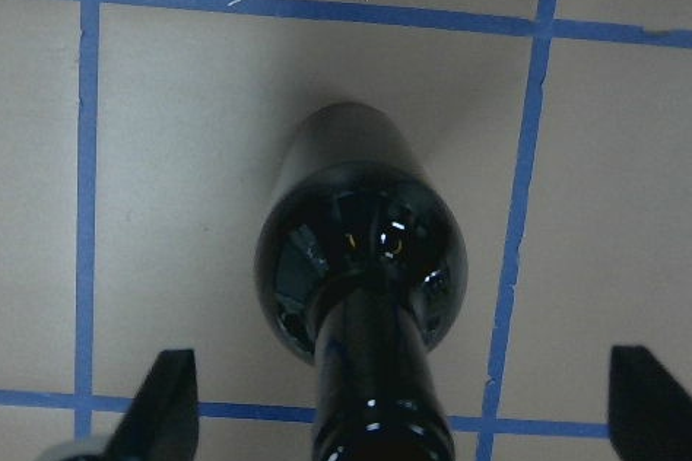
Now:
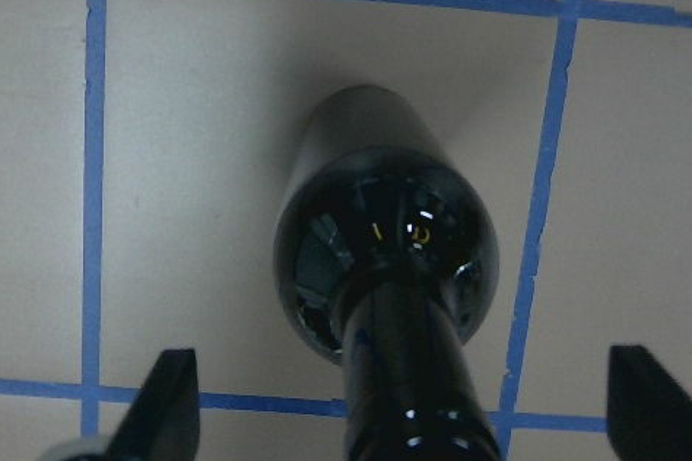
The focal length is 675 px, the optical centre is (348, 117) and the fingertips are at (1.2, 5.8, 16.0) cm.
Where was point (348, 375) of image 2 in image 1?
[319, 373]
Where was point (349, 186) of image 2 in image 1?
[326, 198]
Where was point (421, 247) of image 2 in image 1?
[392, 256]
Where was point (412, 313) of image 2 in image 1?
[380, 316]
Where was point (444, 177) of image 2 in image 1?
[416, 190]
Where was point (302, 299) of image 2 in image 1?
[282, 307]
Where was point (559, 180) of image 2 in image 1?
[536, 192]
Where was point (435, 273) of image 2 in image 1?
[405, 280]
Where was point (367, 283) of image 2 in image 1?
[340, 290]
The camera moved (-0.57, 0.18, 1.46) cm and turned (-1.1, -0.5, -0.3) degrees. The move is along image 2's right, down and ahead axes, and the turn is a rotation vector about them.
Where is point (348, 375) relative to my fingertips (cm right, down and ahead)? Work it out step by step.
Same point in image 1: (319, 373)
Lens distortion: small
Corrected for the turn = (319, 373) rotated by (1.1, 0.5, 0.3) degrees = (324, 358)
Parallax in x = 324 - 348 = -24 px
Pixels from centre = 324 - 348 = -24 px
Depth = (focal length * move right - pixels from centre * move ahead) / parallax = (675 * (-0.57) - (-24) * 1.46) / (-24) = (-384.75 - (-35.04)) / (-24) = -349.71 / (-24) = 14.6 cm
Right of the camera = (x - centre x) * depth / focal length = (348 - 348) * 14.6 / 675 = 0.0 cm
Down from the camera = (y - centre y) * depth / focal length = (375 - 117) * 14.6 / 675 = 5.6 cm
Offset = (right, down, depth) - fingertips = (0.0, 5.6, 14.6) - (1.2, 5.8, 16.0) = (-1.2, -0.2, -1.4) cm
Between the fingers? yes
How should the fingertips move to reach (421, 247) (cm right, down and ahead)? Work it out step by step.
Same point in image 1: (392, 256)
Lens distortion: small
Corrected for the turn = (392, 256) rotated by (1.1, 0.5, 0.3) degrees = (397, 243)
Parallax in x = 397 - 421 = -24 px
Pixels from centre = 397 - 348 = 49 px
Depth = (focal length * move right - pixels from centre * move ahead) / parallax = (675 * (-0.57) - 49 * 1.46) / (-24) = (-384.75 - 71.54) / (-24) = -456.29 / (-24) = 19.0 cm
Right of the camera = (x - centre x) * depth / focal length = (421 - 348) * 19.0 / 675 = 2.1 cm
Down from the camera = (y - centre y) * depth / focal length = (247 - 117) * 19.0 / 675 = 3.7 cm
Offset = (right, down, depth) - fingertips = (2.1, 3.7, 19.0) - (1.2, 5.8, 16.0) = (0.9, -2.1, 3.0) cm
Between the fingers? no
